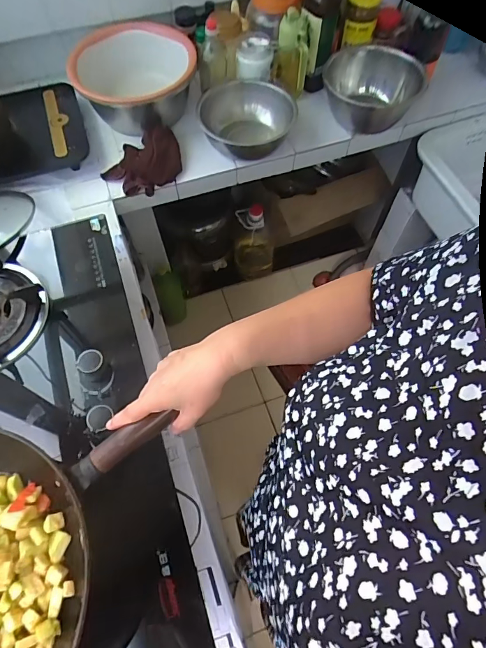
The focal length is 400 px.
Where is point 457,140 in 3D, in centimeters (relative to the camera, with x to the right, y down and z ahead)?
(56.7, -48.6, 105.5)

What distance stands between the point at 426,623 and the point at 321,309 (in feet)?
0.880

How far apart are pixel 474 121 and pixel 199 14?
2.645 feet

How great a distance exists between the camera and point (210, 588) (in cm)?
56.3

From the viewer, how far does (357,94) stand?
41.24 inches

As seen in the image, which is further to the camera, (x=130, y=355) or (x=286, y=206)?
(x=130, y=355)

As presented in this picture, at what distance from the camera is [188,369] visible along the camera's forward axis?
1.312ft

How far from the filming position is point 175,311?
1.565 m

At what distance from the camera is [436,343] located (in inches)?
10.55

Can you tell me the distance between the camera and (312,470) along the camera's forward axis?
31.1 centimetres

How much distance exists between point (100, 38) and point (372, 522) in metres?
1.197

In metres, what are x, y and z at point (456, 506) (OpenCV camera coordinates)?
(0.105, 0.090, 0.197)

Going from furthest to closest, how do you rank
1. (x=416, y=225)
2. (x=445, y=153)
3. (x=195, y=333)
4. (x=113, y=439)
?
(x=195, y=333)
(x=416, y=225)
(x=445, y=153)
(x=113, y=439)

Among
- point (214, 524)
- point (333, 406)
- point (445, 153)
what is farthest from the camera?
point (445, 153)

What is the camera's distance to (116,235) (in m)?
0.865

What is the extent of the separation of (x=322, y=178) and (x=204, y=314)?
69.8 cm

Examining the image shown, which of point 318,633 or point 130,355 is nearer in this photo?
point 318,633

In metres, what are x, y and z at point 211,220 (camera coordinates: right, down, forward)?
(-0.108, -0.353, 1.360)

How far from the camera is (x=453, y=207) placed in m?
1.145

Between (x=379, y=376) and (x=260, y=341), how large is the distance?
5.12 inches

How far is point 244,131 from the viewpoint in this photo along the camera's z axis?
1026mm

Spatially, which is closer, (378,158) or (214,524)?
(214,524)

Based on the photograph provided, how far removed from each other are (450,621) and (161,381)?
0.968 ft
